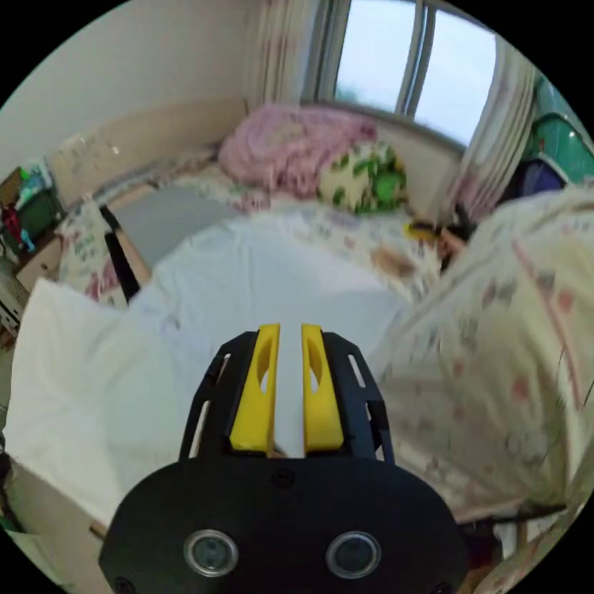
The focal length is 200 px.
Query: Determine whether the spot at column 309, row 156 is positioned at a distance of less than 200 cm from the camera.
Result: yes
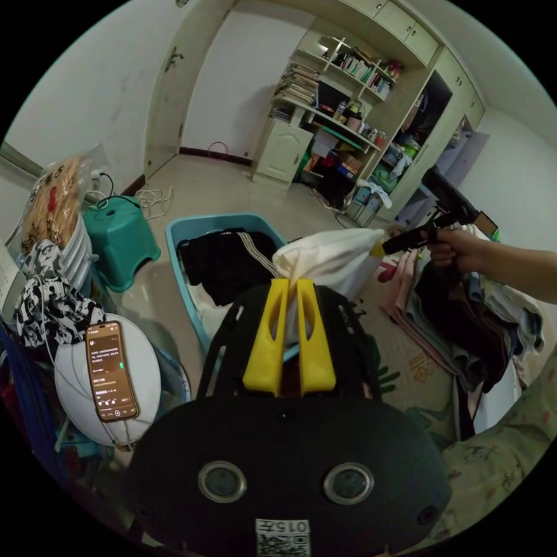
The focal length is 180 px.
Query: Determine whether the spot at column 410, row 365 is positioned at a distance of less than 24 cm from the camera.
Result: no
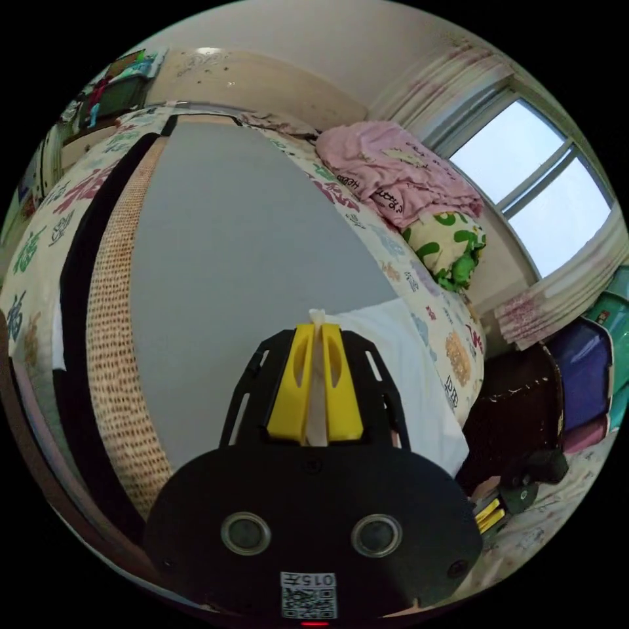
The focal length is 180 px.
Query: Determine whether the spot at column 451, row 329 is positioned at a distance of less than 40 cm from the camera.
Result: no
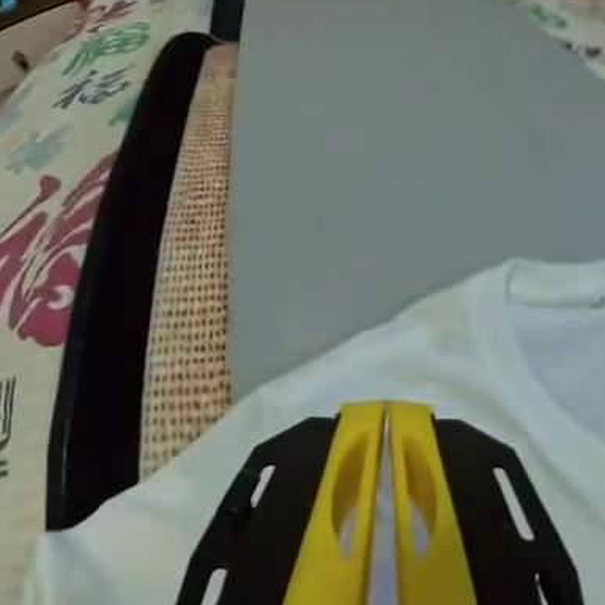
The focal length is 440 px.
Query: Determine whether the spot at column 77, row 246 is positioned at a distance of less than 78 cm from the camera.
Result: yes
